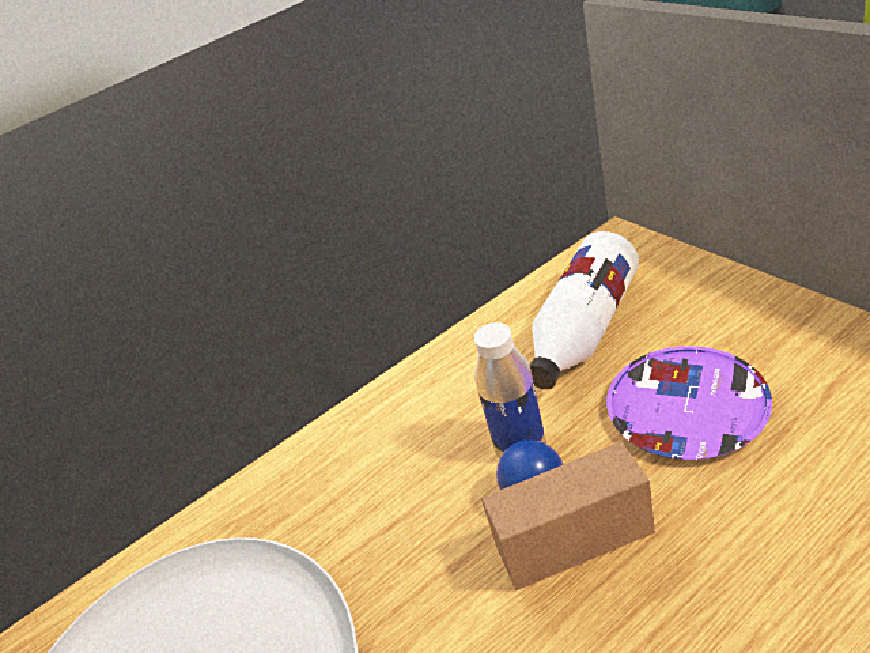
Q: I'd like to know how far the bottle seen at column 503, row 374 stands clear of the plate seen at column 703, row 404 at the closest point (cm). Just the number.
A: 5.9
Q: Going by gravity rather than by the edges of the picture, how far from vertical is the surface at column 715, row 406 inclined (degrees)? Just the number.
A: 90
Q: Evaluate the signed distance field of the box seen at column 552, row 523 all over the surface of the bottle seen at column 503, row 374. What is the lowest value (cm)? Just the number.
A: 6.9
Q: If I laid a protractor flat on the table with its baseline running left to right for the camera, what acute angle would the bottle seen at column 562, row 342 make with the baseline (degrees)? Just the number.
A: 61
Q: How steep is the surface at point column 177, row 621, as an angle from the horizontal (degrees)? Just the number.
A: 0
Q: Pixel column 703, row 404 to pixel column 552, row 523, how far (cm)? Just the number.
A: 21.2
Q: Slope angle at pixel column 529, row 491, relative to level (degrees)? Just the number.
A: 0
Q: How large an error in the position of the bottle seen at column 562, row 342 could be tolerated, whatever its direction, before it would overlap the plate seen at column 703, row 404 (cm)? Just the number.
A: 3.2
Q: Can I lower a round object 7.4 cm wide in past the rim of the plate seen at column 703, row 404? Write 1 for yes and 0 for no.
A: 1
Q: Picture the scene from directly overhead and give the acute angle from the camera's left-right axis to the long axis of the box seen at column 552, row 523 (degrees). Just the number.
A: 17
